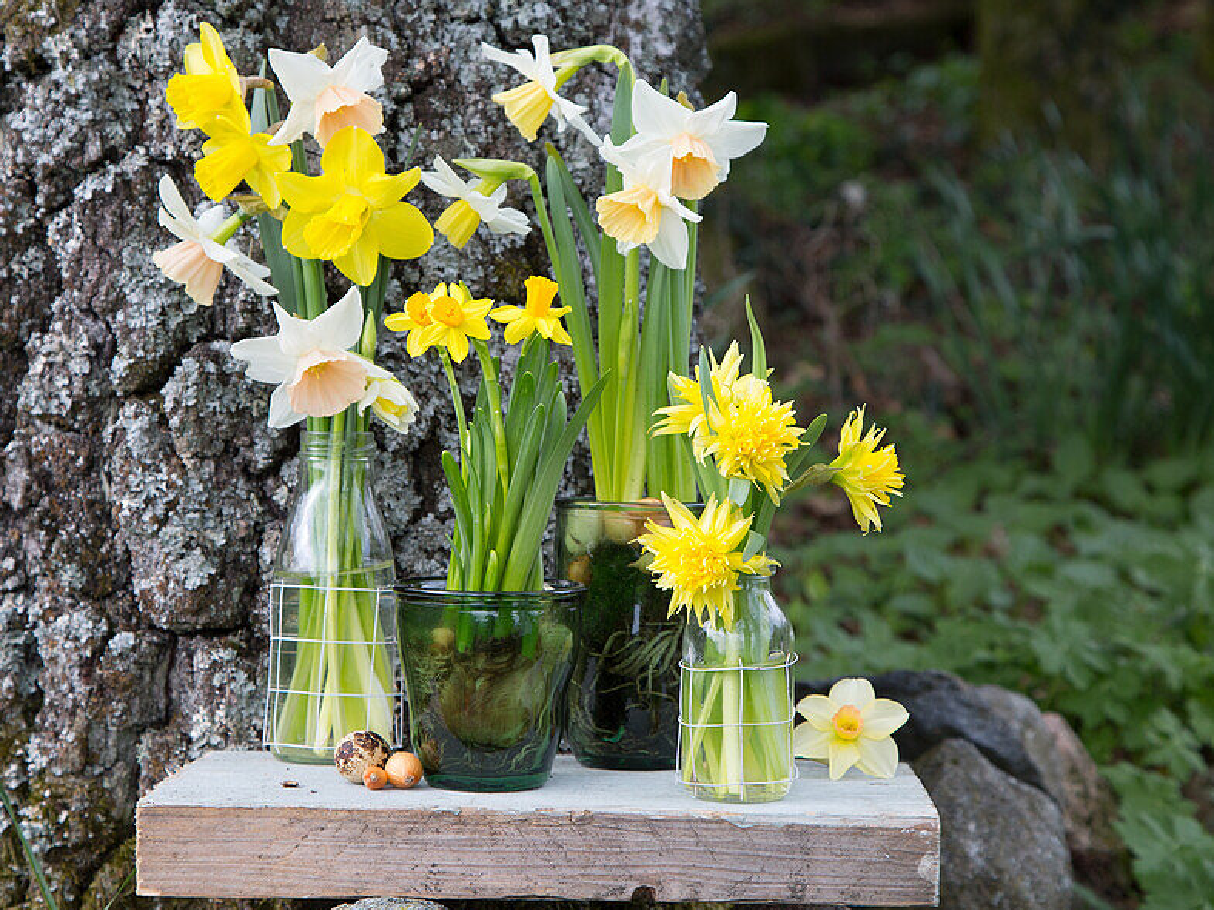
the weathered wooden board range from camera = 36.3 in
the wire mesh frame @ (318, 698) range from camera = 39.7 in
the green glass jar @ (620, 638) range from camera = 39.5 in
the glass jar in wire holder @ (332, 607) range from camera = 39.4 in
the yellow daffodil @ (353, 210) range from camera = 36.1 in
